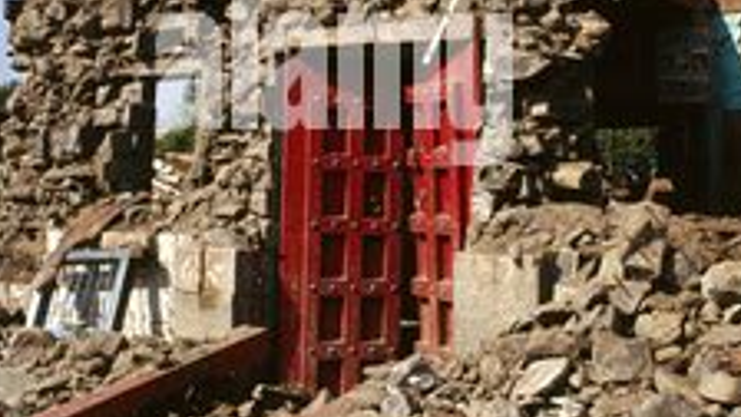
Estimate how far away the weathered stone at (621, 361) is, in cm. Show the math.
Endpoints: (590, 358), (652, 358)
Real size ~ 34.0 cm
Size in the image = 652 - 590 = 62 px
Focal length ~ 1220 px
Distance from the camera = focal length * real size / size in the image = 1220 * 34.0 / 62 = 669.0 cm
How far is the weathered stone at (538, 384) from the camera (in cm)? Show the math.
Endpoints: (517, 403), (567, 358)
Real size ~ 38.7 cm
Size in the image = sqrt((567 - 517)**2 + (403 - 358)**2) = 67 px
Distance from the camera = focal length * real size / size in the image = 1220 * 38.7 / 67 = 704.7 cm
